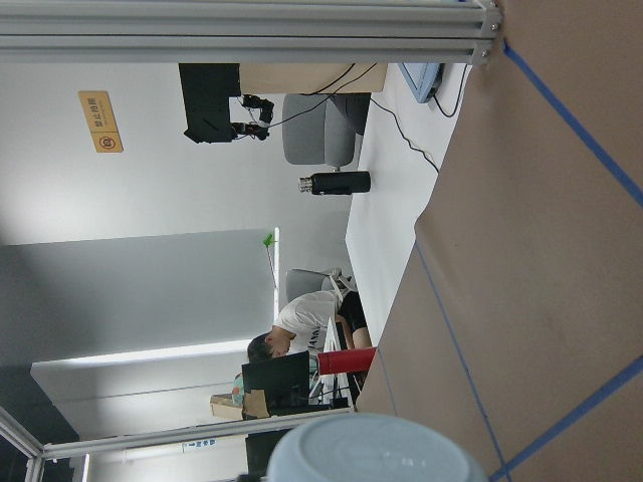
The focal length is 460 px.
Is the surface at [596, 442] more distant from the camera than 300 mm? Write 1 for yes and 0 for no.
1
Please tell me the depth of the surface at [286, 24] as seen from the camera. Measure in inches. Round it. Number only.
20
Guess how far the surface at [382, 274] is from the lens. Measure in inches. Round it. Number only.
57
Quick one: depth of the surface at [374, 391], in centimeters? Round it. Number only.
123
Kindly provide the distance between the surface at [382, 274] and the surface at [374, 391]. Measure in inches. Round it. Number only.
14
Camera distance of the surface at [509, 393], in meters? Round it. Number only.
0.59
